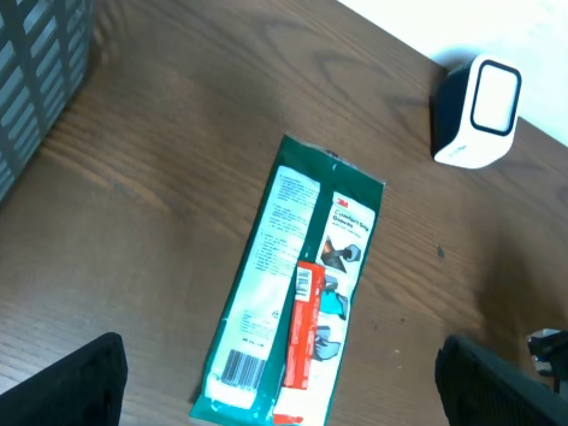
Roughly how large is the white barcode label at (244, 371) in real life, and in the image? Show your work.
Real span ≈ 3.6 cm
Endpoints: (225, 365), (260, 377)
Apparent span = √((260 − 225)² + (377 − 365)²) = 37 px
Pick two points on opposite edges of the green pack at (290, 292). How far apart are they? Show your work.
Real span ≈ 12.8 cm
Endpoints: (236, 275), (349, 311)
Apparent span = √((349 − 236)² + (311 − 275)²) = 119 px
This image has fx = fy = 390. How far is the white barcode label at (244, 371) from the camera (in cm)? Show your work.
Depth = focal length × real span ÷ apparent span = 390 × 3.6 ÷ 37 = 37.9 cm
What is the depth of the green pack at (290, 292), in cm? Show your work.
Depth = focal length × real span ÷ apparent span = 390 × 12.8 ÷ 119 = 41.9 cm
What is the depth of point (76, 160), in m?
0.359
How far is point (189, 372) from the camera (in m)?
0.360
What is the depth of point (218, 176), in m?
0.406
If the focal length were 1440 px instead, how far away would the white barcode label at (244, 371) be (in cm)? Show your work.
Depth = focal length × real span ÷ apparent span = 1440 × 3.6 ÷ 37 = 140.1 cm
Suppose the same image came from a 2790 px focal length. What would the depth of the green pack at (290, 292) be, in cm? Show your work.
Depth = focal length × real span ÷ apparent span = 2790 × 12.8 ÷ 119 = 300.1 cm
